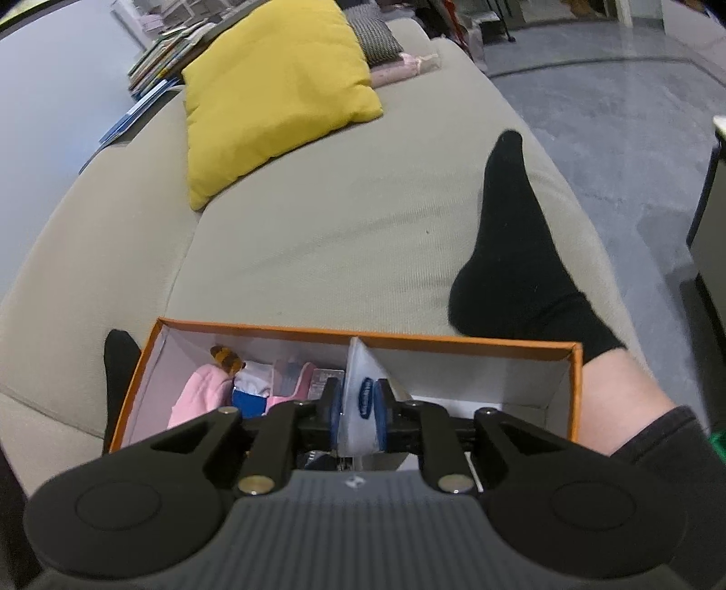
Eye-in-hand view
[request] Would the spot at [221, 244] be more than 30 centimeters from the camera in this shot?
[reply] yes
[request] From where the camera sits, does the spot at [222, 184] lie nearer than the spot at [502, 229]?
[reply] no
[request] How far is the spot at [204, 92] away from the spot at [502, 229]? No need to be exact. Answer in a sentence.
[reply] The spot at [204, 92] and the spot at [502, 229] sit about 70 centimeters from each other.
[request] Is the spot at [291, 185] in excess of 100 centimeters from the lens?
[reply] no
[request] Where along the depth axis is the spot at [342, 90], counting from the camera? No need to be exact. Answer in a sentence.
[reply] Measured from the camera, the spot at [342, 90] is 47 centimeters away.
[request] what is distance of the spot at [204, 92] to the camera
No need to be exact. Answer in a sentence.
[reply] The image puts the spot at [204, 92] at a depth of 59 centimeters.
